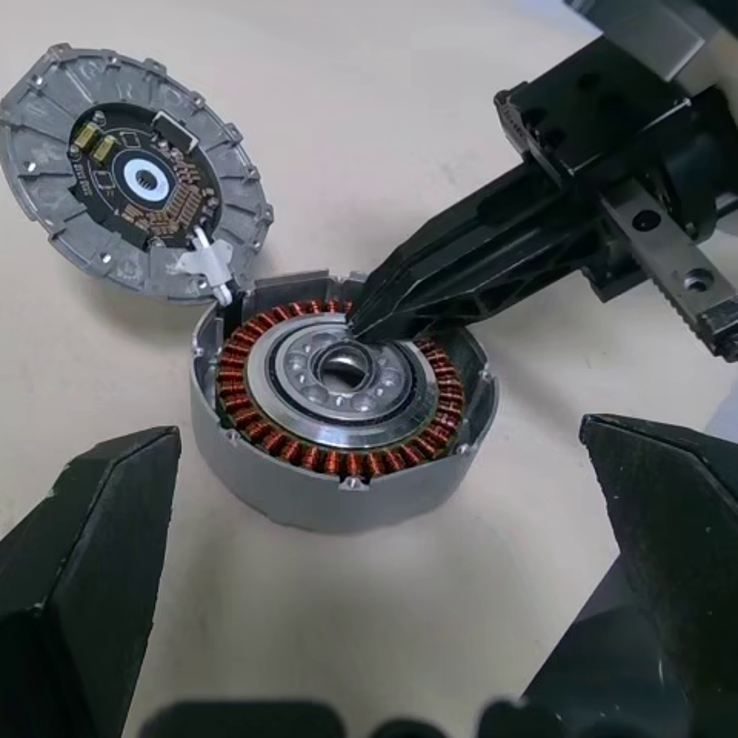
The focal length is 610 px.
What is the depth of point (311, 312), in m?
0.199
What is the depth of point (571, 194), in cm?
15.0
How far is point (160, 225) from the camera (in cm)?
19.0
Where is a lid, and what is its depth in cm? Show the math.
Pixel: (143, 188)
Endpoints: (24, 77), (249, 282)
Apparent size = √((249 − 24)² + (282 − 77)²) = 304 px
Physical size ≈ 8.7 cm
Distance from the camera = focal length × physical size ÷ apparent size = 610 × 8.7 ÷ 304 = 17.5 cm
